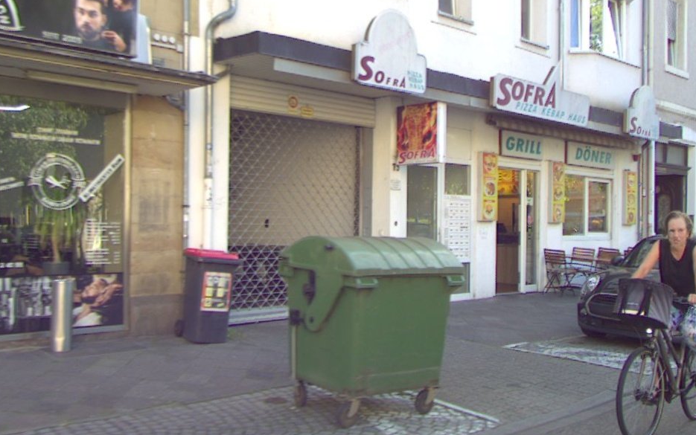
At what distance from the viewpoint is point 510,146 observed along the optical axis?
14.2 m

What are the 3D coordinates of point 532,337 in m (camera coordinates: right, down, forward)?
(2.42, 1.54, 10.02)

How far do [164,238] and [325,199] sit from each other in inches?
177

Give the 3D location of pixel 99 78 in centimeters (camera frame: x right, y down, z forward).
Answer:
(-266, -144, 770)

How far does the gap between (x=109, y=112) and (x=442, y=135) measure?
4998mm

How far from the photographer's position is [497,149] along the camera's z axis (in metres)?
13.8

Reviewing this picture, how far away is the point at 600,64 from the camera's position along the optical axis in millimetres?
15473

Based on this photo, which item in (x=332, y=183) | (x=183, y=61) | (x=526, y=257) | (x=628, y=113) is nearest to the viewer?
(x=183, y=61)

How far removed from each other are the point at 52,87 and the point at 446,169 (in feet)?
26.2

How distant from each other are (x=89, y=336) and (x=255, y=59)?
12.8 ft

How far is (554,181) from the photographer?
15291mm

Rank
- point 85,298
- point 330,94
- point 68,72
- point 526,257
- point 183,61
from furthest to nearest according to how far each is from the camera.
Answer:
1. point 526,257
2. point 330,94
3. point 183,61
4. point 85,298
5. point 68,72

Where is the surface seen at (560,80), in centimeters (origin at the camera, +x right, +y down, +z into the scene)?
(419, -262, 1516)

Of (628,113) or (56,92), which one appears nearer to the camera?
(56,92)

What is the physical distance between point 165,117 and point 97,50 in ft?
5.74

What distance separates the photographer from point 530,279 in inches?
583

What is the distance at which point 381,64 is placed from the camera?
32.7ft

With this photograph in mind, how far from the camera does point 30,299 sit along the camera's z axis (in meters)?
7.72

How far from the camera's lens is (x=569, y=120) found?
15.6 meters

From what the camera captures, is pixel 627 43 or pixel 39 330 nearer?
pixel 39 330

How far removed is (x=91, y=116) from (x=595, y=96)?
33.2 ft

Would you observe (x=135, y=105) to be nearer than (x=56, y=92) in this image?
No

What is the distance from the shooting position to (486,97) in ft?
39.2
